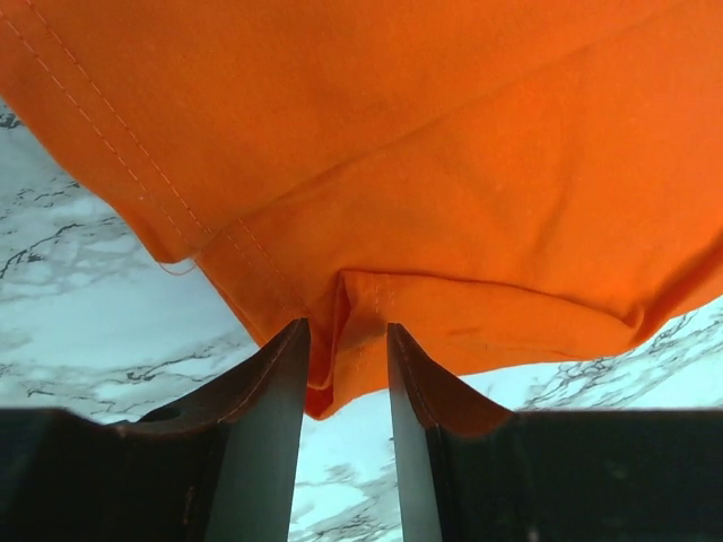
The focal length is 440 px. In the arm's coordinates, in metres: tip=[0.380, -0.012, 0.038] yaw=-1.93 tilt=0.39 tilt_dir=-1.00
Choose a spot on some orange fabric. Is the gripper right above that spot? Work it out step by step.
Orange fabric: pixel (488, 175)
Where the gripper would land: (340, 317)
Offset right in the picture ≈ 0.053 m
Offset up in the picture ≈ 0.044 m
Picture right, in the arm's axes = (cos(yaw), sin(yaw)) = (cos(-1.93), sin(-1.93)) = (-0.352, -0.936)
Picture up, in the arm's axes = (-sin(yaw), cos(yaw)) = (0.936, -0.352)
Move = offset right × picture right + offset up × picture up = 0.053 × (-0.352, -0.936) + 0.044 × (0.936, -0.352) = (0.023, -0.065) m
Target = tip + move = (0.380, -0.012) + (0.023, -0.065) = (0.403, -0.077) m
Distance to move = √(0.023² + (-0.065)²) = 0.069 m
Lined up (within 0.02 m)? 0.069 ≥ 0.02, so no
